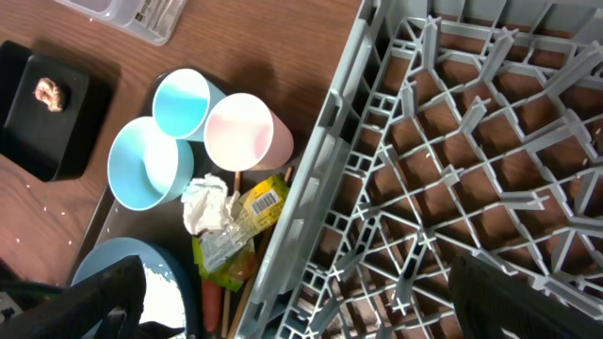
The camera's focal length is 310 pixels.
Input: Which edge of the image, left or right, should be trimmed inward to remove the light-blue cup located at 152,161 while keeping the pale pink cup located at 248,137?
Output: left
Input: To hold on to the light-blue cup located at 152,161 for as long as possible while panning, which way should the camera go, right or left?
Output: left
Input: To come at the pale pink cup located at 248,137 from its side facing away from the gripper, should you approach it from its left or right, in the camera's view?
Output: left
